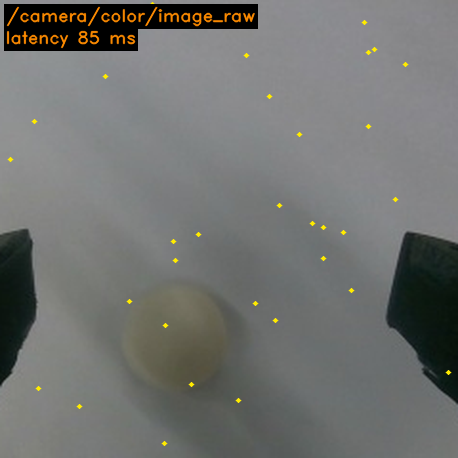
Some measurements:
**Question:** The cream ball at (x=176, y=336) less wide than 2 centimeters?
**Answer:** no

